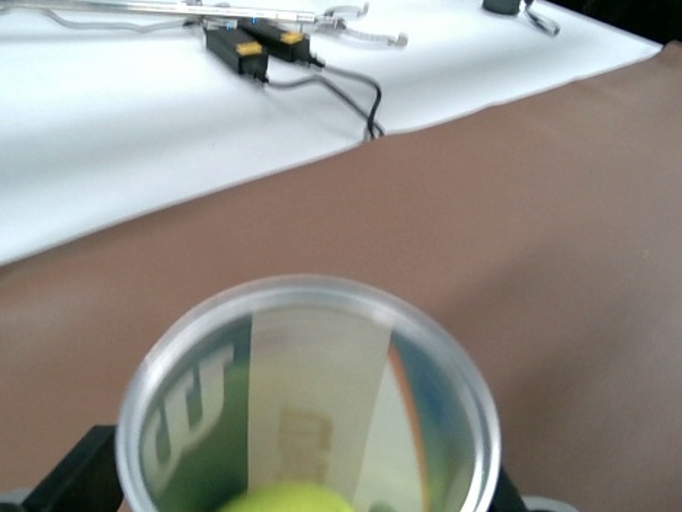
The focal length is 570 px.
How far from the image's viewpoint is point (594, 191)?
0.588m

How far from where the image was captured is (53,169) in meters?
0.531

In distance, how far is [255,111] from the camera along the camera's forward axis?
66.2 cm

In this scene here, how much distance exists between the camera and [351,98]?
71.0 centimetres

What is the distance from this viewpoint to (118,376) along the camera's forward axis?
13.71 inches

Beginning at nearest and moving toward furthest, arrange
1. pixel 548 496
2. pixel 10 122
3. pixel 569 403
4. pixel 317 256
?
pixel 548 496, pixel 569 403, pixel 317 256, pixel 10 122

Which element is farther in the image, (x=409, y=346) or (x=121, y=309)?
(x=121, y=309)

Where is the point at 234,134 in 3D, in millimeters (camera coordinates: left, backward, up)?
(117, -616, 134)

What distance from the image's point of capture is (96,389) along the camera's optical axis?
1.112 ft

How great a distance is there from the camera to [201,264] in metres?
0.437

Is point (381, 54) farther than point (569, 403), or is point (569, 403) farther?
point (381, 54)

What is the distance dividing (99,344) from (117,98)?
1.279ft

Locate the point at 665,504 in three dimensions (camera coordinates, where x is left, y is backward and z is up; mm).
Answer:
(-188, -330, -143)

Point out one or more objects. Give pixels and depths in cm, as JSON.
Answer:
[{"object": "upright metal-rimmed can", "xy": [307, 376], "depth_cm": 15.1}, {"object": "white bench", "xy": [74, 156], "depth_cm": 55.0}]

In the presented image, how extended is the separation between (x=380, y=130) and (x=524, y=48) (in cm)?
41.7

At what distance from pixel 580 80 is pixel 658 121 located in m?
0.132

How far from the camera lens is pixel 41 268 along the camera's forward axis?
16.22 inches

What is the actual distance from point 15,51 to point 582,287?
733 millimetres
